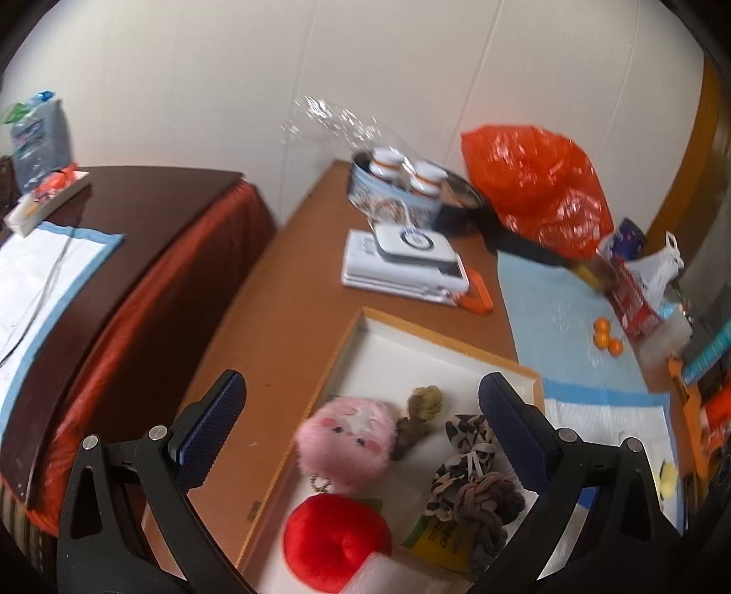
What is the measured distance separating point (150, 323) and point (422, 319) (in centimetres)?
39.8

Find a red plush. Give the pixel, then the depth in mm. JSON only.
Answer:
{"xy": [334, 539], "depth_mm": 109}

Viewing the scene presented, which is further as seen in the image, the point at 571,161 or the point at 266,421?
the point at 571,161

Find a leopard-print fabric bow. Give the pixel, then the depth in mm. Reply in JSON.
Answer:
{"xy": [466, 443], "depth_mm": 190}

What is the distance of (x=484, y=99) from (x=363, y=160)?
33.8 cm

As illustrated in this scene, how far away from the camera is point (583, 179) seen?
358 mm

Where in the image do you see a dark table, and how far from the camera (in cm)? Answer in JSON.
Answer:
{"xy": [137, 206], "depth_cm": 45.9}

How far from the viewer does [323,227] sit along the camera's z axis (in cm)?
39.5

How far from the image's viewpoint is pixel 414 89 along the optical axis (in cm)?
48.8

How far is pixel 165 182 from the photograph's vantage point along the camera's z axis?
55.0cm

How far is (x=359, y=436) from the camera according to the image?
0.159 m

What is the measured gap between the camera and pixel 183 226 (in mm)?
444

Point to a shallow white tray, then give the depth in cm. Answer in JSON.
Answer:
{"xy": [411, 361], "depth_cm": 26.6}

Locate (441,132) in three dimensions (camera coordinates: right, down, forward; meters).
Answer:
(0.182, -0.384, 0.551)

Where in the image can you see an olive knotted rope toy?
(423, 402)

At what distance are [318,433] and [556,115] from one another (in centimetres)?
77.9

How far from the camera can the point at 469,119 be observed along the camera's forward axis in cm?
51.5

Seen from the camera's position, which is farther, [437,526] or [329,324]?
[329,324]

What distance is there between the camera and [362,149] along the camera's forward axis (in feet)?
1.691

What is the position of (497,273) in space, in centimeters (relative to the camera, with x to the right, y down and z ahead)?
(22.3, -4.3, 42.7)

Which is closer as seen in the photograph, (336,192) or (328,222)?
(328,222)

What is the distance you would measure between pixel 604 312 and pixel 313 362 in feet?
1.998

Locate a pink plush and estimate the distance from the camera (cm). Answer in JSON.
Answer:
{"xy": [347, 439], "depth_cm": 15.6}
